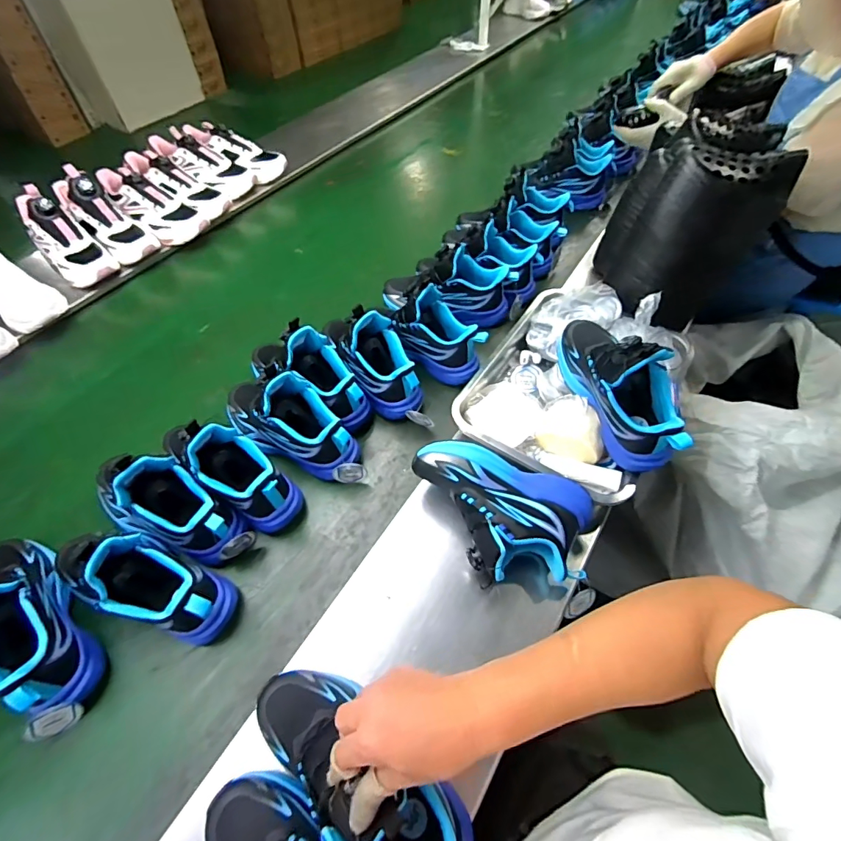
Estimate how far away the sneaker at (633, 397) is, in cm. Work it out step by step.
Opposite edges: (577, 320), (663, 466)
Physical span across the line of sight ≈ 22.0 cm
Span in the image = sqrt((663 - 577)^2 + (466 - 320)^2) = 169 px
Focal length ≈ 440 px
Depth = focal length * physical span / span in the image = 440 * 22.0 / 169 = 57.3 cm
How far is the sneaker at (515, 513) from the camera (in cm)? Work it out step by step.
Opposite edges: (412, 460), (591, 530)
Physical span across the line of sight ≈ 23.4 cm
Span in the image = sqrt((591 - 412)^2 + (530 - 460)^2) = 192 px
Depth = focal length * physical span / span in the image = 440 * 23.4 / 192 = 53.6 cm
